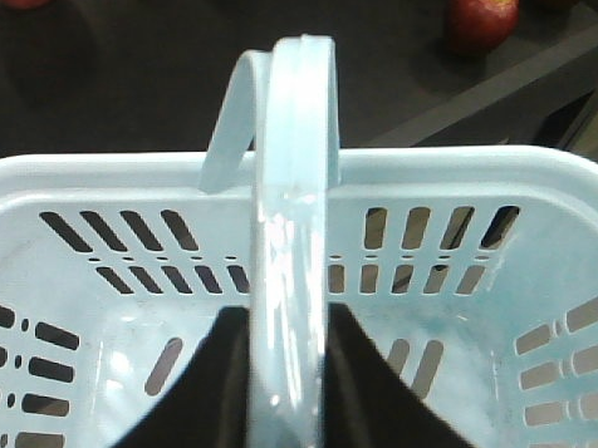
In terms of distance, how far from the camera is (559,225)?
23.3 centimetres

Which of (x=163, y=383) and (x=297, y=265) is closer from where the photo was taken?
(x=297, y=265)

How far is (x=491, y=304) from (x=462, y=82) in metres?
0.399

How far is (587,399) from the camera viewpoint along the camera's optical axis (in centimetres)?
25.8

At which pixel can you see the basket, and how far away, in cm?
[523,162], 22.3 cm

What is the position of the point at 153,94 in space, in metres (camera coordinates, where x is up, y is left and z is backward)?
(0.132, 0.148, -0.627)

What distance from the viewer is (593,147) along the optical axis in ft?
3.959

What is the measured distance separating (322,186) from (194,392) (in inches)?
1.78

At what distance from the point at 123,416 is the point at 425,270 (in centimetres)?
17.4

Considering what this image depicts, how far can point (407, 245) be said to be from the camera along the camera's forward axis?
11.66 inches

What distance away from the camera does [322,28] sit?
70.0cm

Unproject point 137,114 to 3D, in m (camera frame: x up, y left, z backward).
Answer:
(0.109, 0.161, -0.611)

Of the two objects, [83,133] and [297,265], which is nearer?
[297,265]

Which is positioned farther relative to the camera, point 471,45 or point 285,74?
point 471,45

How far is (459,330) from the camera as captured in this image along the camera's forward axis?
339 mm

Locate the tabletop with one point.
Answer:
(210,67)

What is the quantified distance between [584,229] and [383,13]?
1.818ft

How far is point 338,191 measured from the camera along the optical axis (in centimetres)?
24.4

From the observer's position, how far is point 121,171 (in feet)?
0.787
